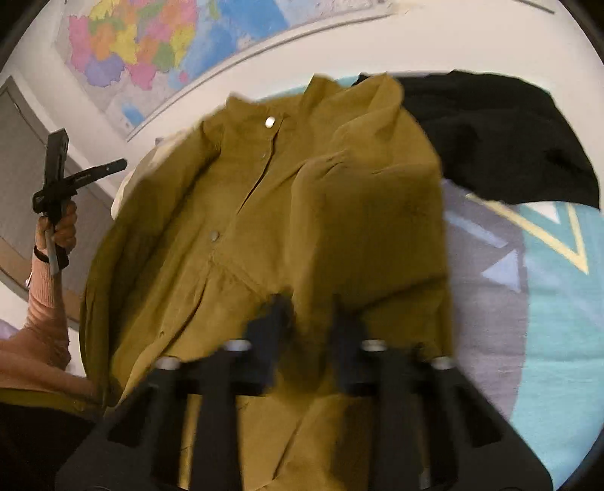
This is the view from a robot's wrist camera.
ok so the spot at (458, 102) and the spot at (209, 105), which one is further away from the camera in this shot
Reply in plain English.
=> The spot at (209, 105) is deeper.
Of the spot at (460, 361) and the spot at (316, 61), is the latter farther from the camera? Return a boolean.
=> True
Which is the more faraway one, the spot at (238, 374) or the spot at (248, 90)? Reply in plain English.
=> The spot at (248, 90), it's more distant.
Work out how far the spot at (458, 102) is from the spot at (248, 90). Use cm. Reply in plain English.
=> My estimate is 37.6 cm.
